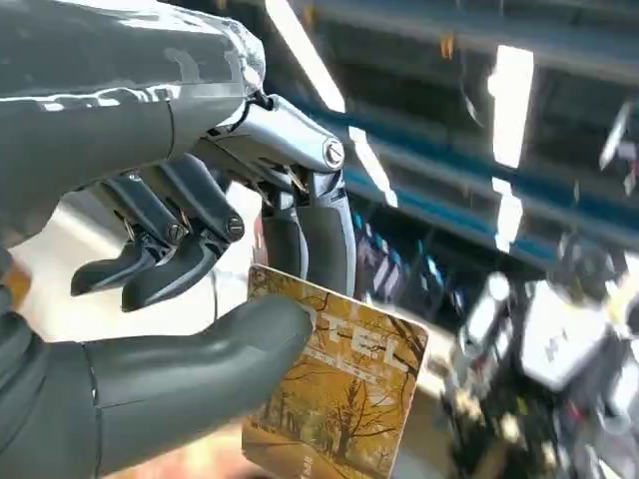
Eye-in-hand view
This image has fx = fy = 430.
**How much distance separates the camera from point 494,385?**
approx. 6.3 feet

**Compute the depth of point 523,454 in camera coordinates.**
approx. 6.0 feet

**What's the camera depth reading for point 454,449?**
approx. 6.4 feet

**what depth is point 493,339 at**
approx. 6.4 feet

